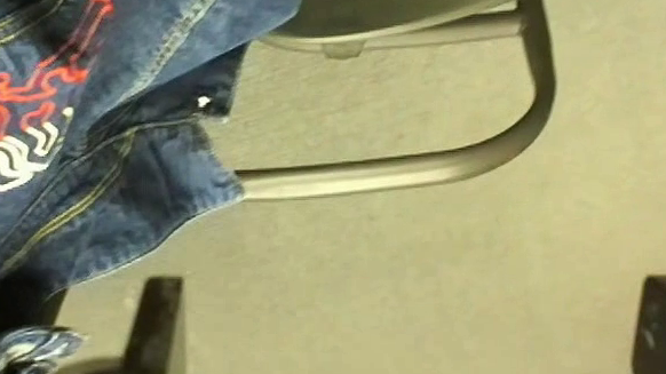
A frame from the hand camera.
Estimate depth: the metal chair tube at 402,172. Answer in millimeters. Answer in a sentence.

Along the camera's viewing axis, the metal chair tube at 402,172 is 674 millimeters out.

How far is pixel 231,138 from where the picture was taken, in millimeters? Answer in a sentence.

From the lens, pixel 231,138 is about 1540 millimeters away.

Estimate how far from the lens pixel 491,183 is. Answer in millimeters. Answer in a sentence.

Pixel 491,183 has a depth from the camera of 1681 millimeters.

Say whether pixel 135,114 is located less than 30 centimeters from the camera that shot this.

no

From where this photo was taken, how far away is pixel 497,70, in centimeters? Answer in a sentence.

Pixel 497,70 is at a depth of 148.1 centimeters.

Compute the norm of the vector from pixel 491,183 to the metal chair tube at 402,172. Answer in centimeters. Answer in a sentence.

The direct distance between pixel 491,183 and the metal chair tube at 402,172 works out to 103.8 centimeters.

